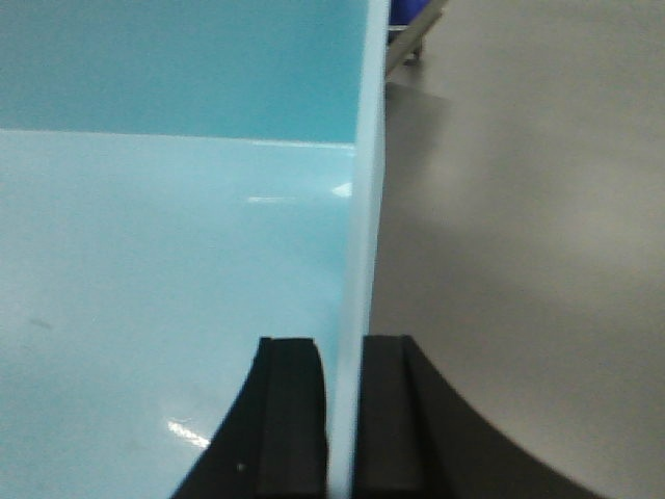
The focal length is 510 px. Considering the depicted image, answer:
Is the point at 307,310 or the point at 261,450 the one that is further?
the point at 307,310

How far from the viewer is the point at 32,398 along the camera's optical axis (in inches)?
7.98

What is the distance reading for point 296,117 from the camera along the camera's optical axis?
23.3cm

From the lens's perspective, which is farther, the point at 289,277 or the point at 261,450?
the point at 289,277

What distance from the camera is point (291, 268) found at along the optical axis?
0.222 metres

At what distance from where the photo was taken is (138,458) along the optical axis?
0.192 metres

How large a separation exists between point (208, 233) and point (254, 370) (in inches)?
4.96

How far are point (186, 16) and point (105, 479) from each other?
0.184 m

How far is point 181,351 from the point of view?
0.691 ft

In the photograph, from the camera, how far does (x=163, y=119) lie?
234mm

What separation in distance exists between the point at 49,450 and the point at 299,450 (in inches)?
6.26

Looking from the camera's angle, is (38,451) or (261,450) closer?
(261,450)

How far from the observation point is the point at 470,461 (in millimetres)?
73

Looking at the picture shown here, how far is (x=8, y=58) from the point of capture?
0.749 ft

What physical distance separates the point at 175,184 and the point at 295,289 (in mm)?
69

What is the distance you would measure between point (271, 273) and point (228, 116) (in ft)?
0.245

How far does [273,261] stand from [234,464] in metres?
0.148

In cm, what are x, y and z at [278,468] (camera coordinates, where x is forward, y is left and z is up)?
(7.8, 0.8, -3.6)

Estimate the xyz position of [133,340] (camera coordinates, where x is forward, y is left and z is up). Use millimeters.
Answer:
(211, 81, -44)

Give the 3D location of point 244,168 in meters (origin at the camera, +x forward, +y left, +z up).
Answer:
(0.229, 0.039, 0.028)

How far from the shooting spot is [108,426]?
7.74 inches
